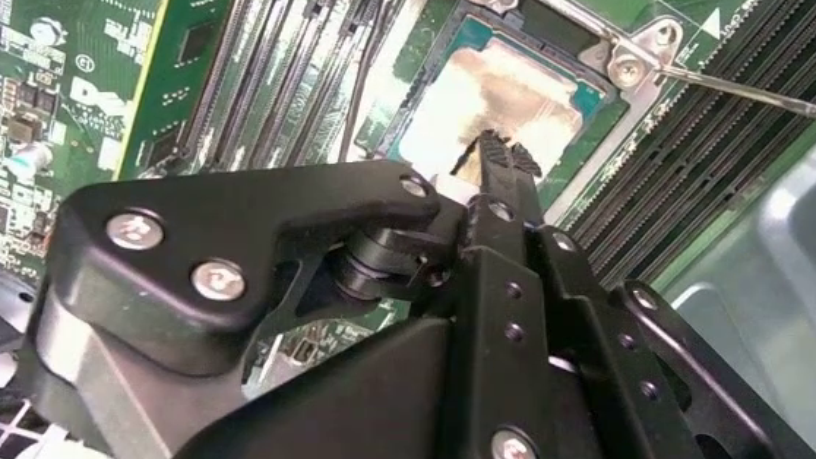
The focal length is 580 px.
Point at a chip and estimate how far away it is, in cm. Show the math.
Position in the image: (199, 37)
Edges: (189, 61), (204, 22)
Apparent size = sqrt((204 - 189)^2 + (61 - 22)^2) = 42 px
Physical size: about 1.1 cm
Distance = focal length * physical size / apparent size = 580 * 1.1 / 42 = 15.2 cm
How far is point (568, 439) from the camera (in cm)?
7.8
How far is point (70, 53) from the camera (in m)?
0.16
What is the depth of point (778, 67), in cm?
16.0
